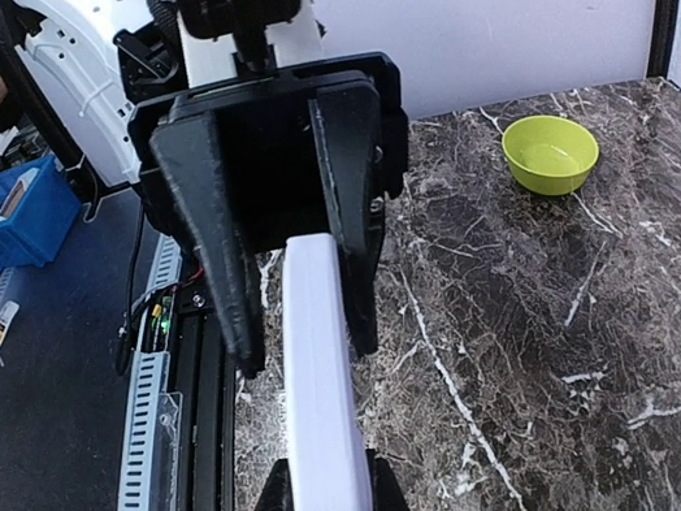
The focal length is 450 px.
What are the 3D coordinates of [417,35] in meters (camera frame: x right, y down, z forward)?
(0.111, -0.312, 0.576)

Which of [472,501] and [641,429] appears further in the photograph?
[641,429]

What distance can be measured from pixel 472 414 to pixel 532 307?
11.9cm

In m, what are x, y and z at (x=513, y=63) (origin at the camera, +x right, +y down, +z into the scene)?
(0.271, -0.298, 0.615)

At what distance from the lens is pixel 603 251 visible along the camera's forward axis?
1.347 ft

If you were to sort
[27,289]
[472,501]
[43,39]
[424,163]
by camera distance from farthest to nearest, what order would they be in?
[27,289] → [424,163] → [43,39] → [472,501]

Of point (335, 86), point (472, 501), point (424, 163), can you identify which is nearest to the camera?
point (472, 501)

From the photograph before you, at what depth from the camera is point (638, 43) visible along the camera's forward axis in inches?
23.07

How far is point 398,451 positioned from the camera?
1.123 ft

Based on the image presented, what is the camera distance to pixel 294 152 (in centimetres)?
15.4

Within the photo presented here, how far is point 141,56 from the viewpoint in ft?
0.774

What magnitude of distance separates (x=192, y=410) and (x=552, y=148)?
0.503 m

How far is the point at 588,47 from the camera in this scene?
1.950ft

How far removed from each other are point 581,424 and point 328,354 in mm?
332

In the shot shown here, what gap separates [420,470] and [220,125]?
0.306 metres

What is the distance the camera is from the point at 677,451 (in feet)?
0.889

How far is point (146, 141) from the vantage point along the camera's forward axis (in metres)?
0.150

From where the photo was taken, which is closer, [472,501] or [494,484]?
[472,501]

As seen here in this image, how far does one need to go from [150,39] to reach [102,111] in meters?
0.173

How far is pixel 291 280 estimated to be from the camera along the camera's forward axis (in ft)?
0.296

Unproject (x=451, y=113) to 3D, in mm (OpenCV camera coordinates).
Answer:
(162, -206, 614)

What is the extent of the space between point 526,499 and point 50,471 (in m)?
0.481

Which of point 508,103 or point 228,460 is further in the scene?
point 508,103
